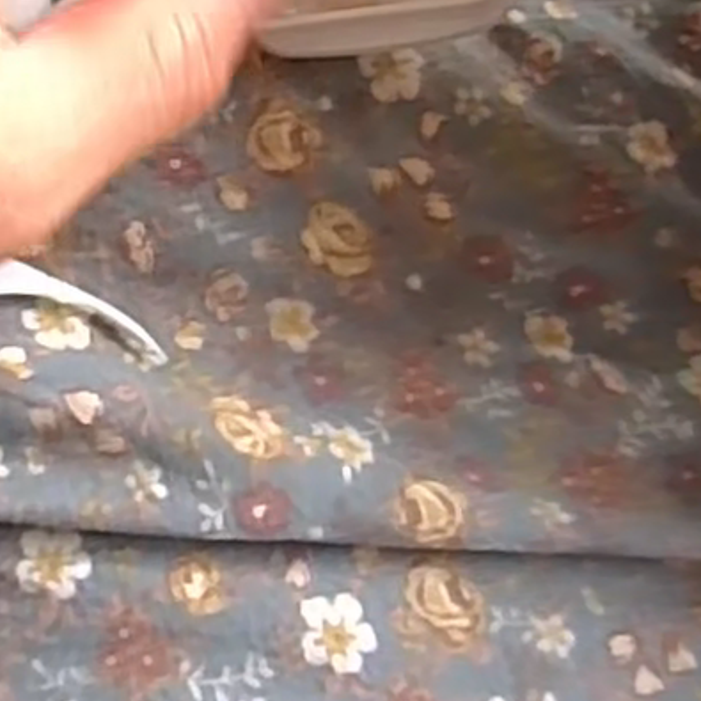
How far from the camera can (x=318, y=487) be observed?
20.0 centimetres

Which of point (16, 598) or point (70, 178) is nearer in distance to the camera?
point (70, 178)

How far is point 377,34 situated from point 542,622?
0.342 ft

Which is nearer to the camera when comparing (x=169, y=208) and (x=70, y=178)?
(x=70, y=178)

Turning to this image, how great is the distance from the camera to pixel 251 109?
0.207m

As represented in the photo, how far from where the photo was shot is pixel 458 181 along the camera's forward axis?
0.211 m

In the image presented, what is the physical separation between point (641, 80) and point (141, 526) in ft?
0.382

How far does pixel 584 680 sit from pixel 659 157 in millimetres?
92

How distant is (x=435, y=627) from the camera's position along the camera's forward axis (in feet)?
0.685

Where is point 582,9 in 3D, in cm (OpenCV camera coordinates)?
(4.4, -6.4, 22.2)

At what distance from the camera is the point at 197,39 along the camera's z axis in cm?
16.5

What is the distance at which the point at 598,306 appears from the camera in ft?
0.718

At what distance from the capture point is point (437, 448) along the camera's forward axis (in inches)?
8.34

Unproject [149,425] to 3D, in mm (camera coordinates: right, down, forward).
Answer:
(-32, 12, 197)

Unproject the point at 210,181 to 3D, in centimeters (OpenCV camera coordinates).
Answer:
(-2.4, -2.9, 20.6)

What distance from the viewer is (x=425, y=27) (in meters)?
0.196

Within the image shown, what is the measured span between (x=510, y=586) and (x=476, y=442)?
25mm

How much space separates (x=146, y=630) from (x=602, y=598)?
0.079 meters

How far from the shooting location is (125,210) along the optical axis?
205 millimetres

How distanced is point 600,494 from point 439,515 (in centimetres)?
3.2

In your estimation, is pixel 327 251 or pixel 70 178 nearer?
pixel 70 178
